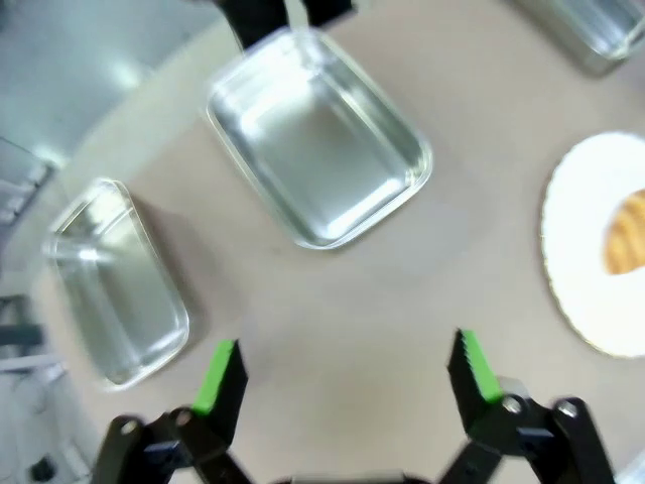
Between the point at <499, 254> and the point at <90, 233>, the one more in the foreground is the point at <499, 254>.
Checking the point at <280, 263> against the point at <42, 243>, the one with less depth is the point at <280, 263>.
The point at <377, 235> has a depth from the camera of 0.32 metres.
